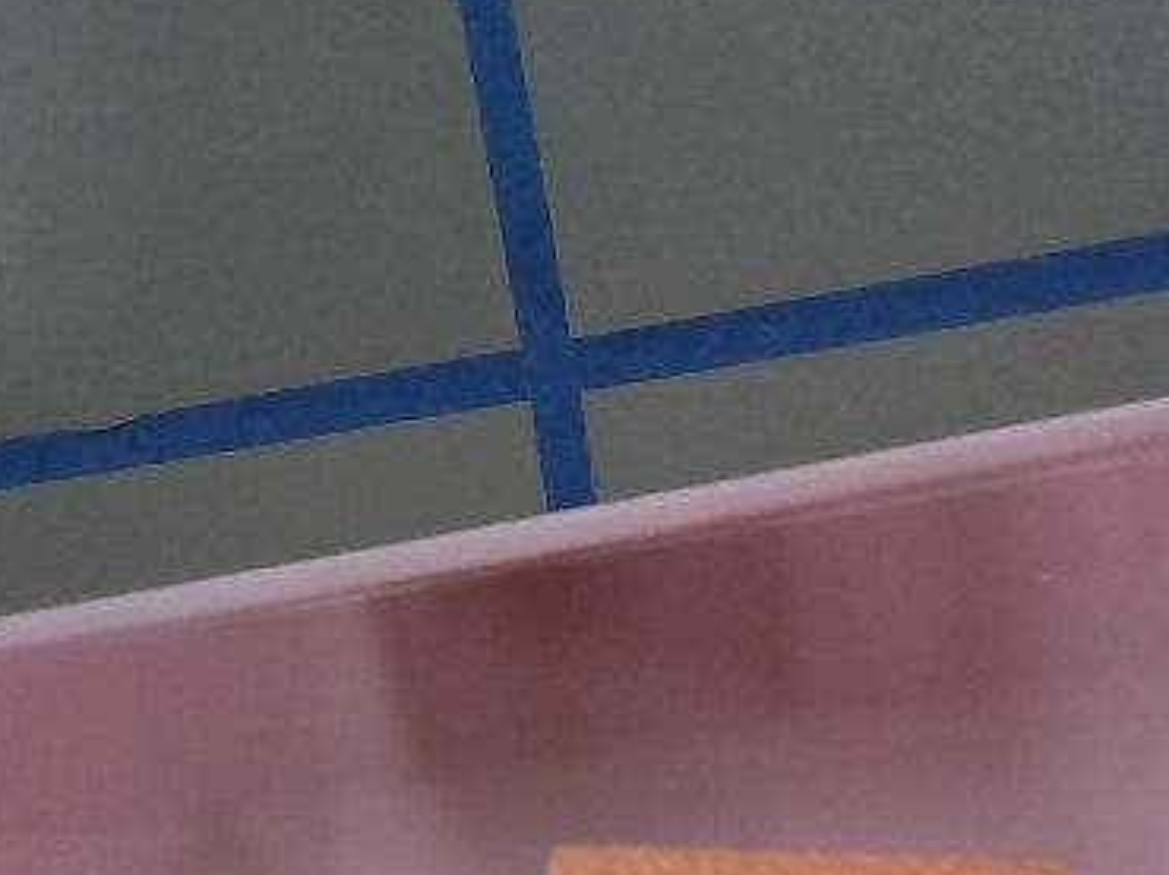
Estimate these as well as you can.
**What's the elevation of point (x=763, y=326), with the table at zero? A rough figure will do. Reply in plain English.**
It's 0 cm up.

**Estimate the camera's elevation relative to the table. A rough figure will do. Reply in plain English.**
It's 26 cm up.

